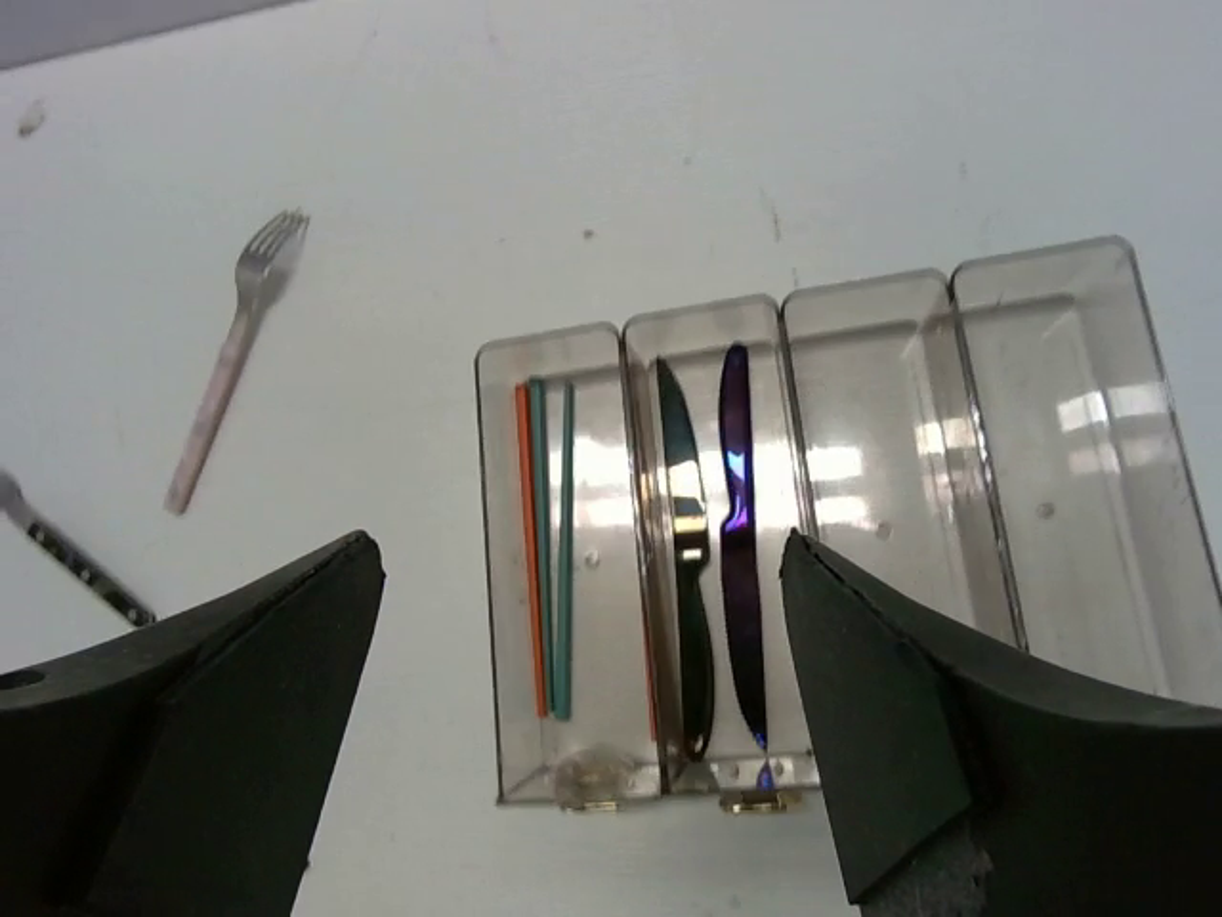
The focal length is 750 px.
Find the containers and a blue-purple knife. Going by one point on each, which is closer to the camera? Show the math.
Containers: pixel (1070, 268), depth ≈ 36.1 cm
Blue-purple knife: pixel (739, 518), depth ≈ 40.5 cm
Comparison: 36.1 < 40.5
Answer: containers
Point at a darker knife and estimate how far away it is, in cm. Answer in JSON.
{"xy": [688, 575], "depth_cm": 40.5}
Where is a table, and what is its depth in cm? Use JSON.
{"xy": [575, 134], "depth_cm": 47.2}
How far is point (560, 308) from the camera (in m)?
0.453
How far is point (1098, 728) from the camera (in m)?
0.056
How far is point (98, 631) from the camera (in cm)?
48.4
